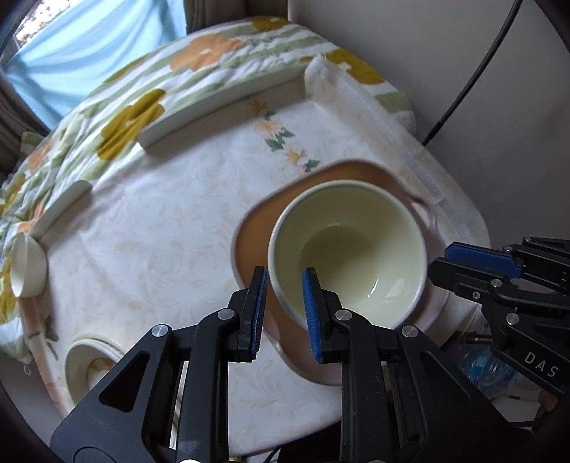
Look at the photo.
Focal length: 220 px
Q: The floral blanket located at (149, 114) and the deep cream bowl located at (356, 245): distance in centimeters? No need to be exact. Spell it out.
A: sixty-four centimetres
Q: Estimate how far from the lens the deep cream bowl located at (356, 245) is. Use centimeters. No need to be exact. Spell it out.
A: fourteen centimetres
Q: whats closer to the camera the raised cream rail located at (219, 100) or the floral blanket located at (149, 114)
A: the raised cream rail
